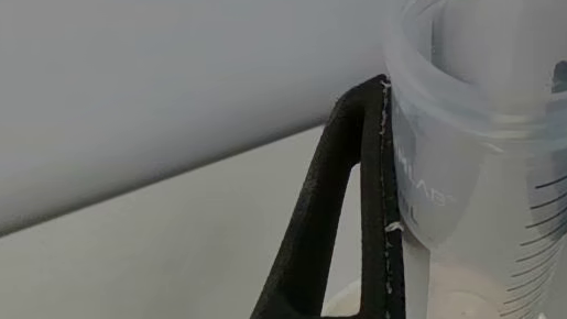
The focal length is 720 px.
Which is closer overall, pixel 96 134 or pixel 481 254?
pixel 481 254

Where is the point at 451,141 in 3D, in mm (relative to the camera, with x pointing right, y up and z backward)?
(25, 3, -102)

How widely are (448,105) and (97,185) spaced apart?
29.5 cm

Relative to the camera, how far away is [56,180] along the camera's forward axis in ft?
1.188

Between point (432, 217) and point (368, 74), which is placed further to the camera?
point (368, 74)

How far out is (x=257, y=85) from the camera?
359mm

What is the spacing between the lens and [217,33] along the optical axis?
0.328m

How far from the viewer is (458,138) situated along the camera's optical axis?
10.1cm

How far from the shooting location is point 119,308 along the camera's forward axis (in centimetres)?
32.4

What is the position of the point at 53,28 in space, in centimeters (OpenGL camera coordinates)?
(-8.8, 5.2, -30.1)

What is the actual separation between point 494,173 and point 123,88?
0.254 meters

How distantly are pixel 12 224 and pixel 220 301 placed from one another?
11.8cm

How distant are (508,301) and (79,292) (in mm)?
237

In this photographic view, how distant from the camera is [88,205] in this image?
38.0 centimetres

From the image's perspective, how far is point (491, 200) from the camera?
0.356 ft

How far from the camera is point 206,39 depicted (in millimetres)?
329

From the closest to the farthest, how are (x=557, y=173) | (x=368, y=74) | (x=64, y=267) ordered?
(x=557, y=173)
(x=64, y=267)
(x=368, y=74)

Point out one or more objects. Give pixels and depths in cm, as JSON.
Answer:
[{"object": "empty test tube", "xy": [500, 162], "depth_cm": 10.1}]
